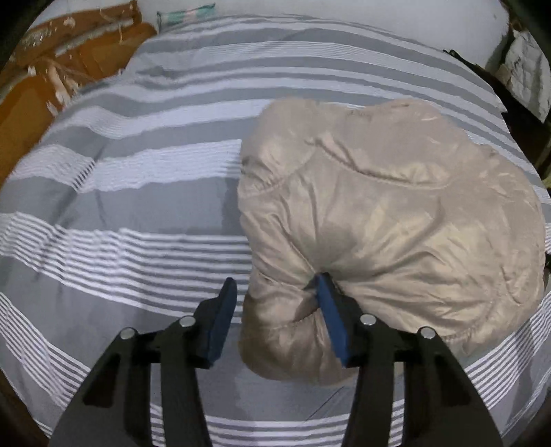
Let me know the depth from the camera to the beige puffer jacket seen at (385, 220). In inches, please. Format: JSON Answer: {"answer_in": 4.7}
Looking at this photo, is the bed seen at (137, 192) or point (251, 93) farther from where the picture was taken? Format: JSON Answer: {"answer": "point (251, 93)"}
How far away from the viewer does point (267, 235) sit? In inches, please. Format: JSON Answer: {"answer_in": 5.0}
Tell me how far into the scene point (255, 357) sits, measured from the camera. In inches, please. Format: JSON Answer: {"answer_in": 4.3}
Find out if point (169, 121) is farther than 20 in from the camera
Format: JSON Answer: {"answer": false}
